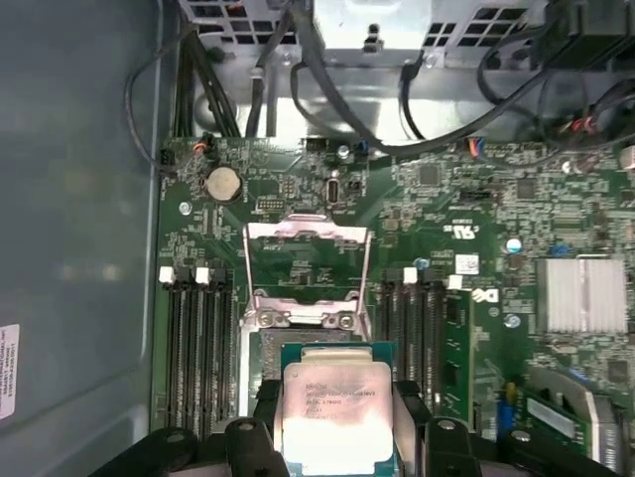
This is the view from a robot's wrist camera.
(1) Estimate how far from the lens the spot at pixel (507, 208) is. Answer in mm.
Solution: 234 mm.
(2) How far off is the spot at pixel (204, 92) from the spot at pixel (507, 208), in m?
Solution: Roughly 0.201 m in a straight line.
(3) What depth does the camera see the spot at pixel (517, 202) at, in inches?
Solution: The depth is 9.2 in.
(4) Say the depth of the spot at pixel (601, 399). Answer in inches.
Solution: The camera is 6.3 in from the spot at pixel (601, 399).
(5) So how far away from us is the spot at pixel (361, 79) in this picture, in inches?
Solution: Roughly 10.1 in.
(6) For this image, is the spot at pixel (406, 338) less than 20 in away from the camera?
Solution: Yes
